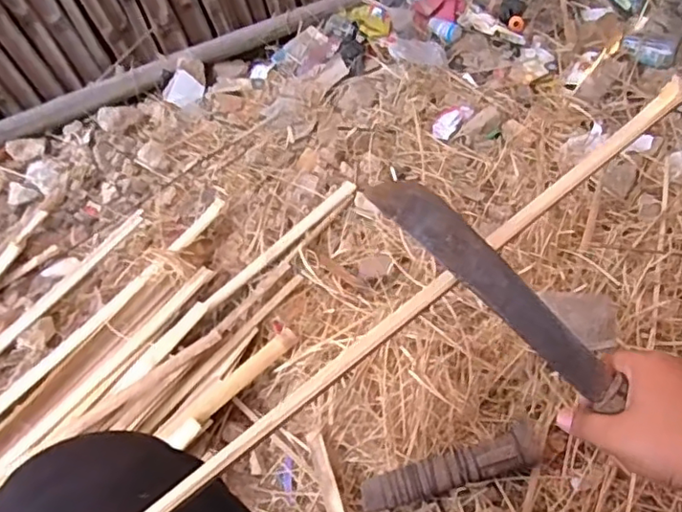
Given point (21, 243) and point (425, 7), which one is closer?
point (21, 243)

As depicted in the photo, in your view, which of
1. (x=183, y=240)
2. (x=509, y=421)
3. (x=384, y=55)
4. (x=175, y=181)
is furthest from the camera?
(x=384, y=55)

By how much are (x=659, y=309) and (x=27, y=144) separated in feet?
3.737

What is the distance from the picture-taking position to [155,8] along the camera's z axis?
127.1 centimetres

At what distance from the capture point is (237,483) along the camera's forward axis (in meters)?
0.866

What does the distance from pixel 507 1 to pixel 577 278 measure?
0.784 meters

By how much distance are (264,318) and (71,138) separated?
56.1cm

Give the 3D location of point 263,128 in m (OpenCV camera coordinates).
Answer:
(-0.141, -0.251, 1.245)

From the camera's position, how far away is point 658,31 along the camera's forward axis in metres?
1.178

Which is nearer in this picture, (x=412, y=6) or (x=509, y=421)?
(x=509, y=421)

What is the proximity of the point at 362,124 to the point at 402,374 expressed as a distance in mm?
569

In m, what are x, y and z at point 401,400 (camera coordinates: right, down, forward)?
(0.087, 0.200, 0.817)

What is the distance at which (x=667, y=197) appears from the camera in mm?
922

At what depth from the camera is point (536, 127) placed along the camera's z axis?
43.08 inches

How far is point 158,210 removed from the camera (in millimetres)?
1141

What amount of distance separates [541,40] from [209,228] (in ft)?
2.582

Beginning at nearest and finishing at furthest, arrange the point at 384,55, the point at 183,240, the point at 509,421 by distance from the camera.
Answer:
the point at 509,421 < the point at 183,240 < the point at 384,55

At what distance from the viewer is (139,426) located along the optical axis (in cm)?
89.1

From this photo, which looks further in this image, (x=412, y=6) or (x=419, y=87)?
(x=412, y=6)

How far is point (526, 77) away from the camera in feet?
3.875

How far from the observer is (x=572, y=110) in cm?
111.8

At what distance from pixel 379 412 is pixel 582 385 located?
47.7 cm

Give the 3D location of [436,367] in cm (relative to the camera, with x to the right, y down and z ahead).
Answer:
(13.4, 15.3, 80.3)
